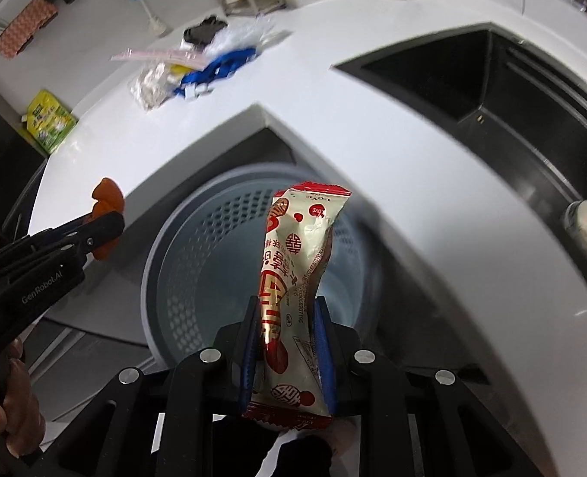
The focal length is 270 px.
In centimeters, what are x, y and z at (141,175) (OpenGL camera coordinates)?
(-17.3, 7.3, -26.2)

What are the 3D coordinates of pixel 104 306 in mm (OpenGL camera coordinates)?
(-340, -122, -380)

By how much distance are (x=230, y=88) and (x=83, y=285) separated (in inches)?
14.37

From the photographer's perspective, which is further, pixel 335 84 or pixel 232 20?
pixel 232 20

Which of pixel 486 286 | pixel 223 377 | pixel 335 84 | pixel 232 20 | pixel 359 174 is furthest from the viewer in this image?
pixel 232 20

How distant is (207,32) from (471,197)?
463 millimetres

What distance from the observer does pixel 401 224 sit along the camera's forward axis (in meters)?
0.16

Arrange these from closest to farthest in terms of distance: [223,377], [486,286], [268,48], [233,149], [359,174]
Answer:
1. [223,377]
2. [486,286]
3. [359,174]
4. [233,149]
5. [268,48]

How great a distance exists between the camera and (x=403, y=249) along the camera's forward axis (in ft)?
0.55

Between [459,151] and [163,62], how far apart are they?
1.385 feet

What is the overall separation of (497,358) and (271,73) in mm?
360

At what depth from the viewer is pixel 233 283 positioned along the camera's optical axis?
0.44 metres

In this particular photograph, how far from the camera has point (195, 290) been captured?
36.1 cm

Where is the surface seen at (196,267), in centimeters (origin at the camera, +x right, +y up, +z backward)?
(-13.8, -4.1, -36.1)

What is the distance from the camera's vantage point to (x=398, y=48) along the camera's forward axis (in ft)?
0.85

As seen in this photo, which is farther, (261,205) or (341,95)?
(261,205)

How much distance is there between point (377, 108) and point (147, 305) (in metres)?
0.32

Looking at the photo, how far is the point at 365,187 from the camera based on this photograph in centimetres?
17.8

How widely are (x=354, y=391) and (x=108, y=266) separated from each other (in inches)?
15.51

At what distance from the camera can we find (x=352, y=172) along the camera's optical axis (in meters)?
0.19

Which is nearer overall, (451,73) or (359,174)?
(359,174)

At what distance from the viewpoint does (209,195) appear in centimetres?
31.8

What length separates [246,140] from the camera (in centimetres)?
30.3
